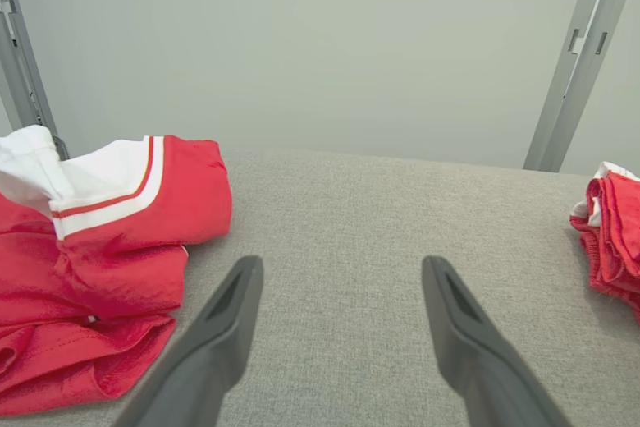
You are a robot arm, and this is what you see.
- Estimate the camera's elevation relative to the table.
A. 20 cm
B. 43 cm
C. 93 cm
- A.
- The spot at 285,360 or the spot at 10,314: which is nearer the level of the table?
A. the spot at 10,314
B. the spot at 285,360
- B.
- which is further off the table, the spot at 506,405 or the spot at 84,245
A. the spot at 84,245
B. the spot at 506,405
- B.
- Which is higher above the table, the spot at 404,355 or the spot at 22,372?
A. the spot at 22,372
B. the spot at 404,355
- A.
